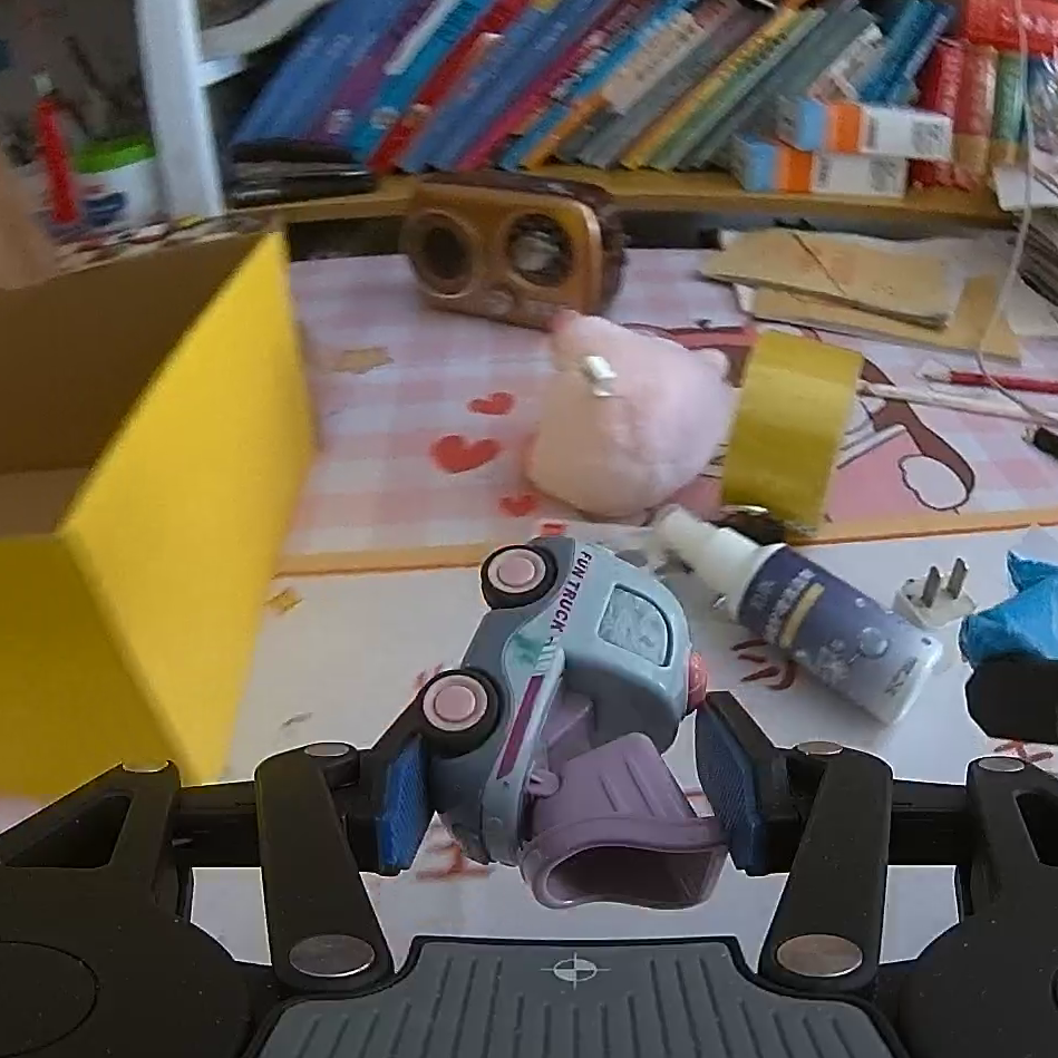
(1) If the gripper traveled in a straight line from the camera to each object, which trip would be shorter, the brown radio or the white spray bottle near (798, 612)?
Solution: the white spray bottle
(2) If columns are counted from the image's left edge, is the pink plush's column number minus the white spray bottle near (798, 612)'s positive or negative?
Solution: negative
(3) Tearing strips off a print of this image starting at its bottom, which of the blue packet near (1046, 617) or the pink plush is torn away first?
Solution: the blue packet
(4) Should I tell a person facing the camera to turn to their left from the pink plush to find the white spray bottle near (798, 612)?
Solution: yes
(5) Suppose the lens faces north horizontally: is the open yellow box near (19, 590) more to the west or east of the image centre?
Solution: west
(6) Turn the photo upside down with a half-turn. Is the brown radio then to the right or left of the blue packet near (1046, 617)?
Solution: right
